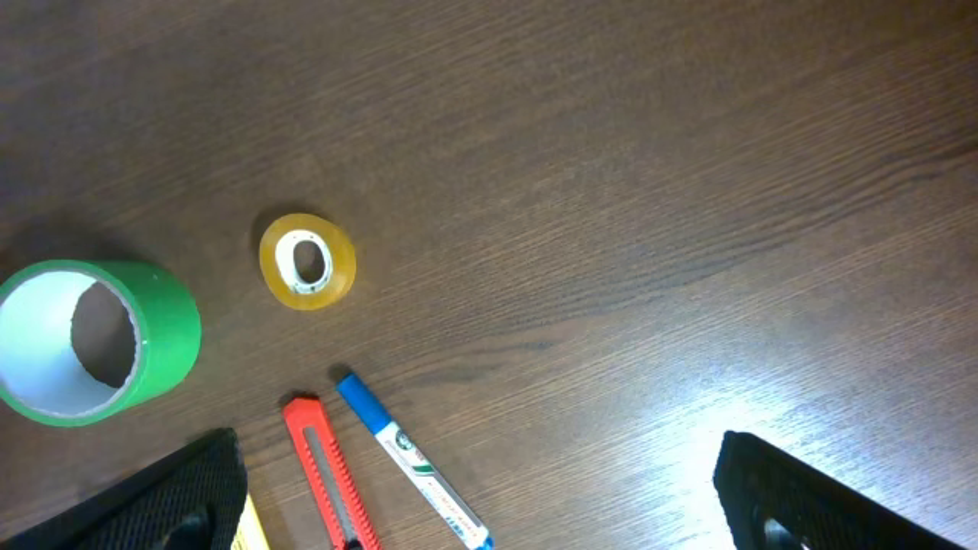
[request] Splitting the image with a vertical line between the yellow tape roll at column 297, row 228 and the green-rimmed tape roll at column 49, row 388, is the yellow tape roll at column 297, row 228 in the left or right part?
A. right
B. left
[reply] A. right
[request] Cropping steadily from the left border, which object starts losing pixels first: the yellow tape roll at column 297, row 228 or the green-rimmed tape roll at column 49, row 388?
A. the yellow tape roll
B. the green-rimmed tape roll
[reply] B. the green-rimmed tape roll
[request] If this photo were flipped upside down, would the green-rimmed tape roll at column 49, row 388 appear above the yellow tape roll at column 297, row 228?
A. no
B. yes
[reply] B. yes
